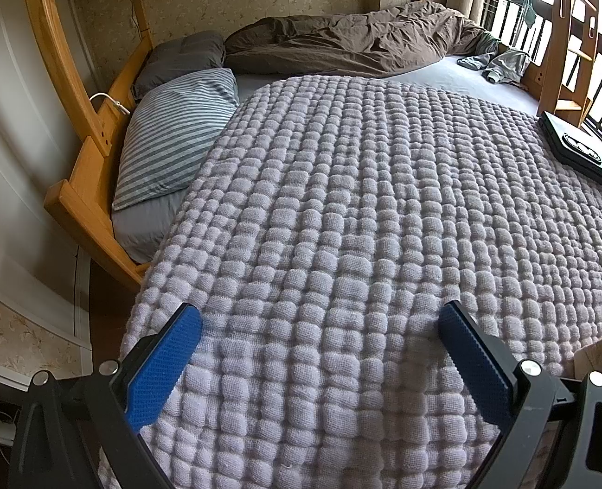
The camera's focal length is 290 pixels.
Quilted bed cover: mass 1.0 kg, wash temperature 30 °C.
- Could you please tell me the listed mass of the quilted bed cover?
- The listed mass of the quilted bed cover is 1.0 kg.
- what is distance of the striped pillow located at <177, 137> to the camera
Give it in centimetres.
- 70.7 cm
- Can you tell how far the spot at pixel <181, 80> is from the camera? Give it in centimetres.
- 88.8 cm
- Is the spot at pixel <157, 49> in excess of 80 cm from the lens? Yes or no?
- Yes
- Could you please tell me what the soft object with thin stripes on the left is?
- It is a pillow.
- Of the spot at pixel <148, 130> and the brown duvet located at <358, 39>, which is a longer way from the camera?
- The brown duvet located at <358, 39>
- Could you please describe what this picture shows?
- A gripper with two blue-padded fingers is held over a bed with a quilted grey cover, pillows and a crumpled brown blanket, with a wooden bed frame around it.
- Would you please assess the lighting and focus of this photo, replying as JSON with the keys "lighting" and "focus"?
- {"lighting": "daylight, brighter toward the upper right", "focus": "mostly sharp"}
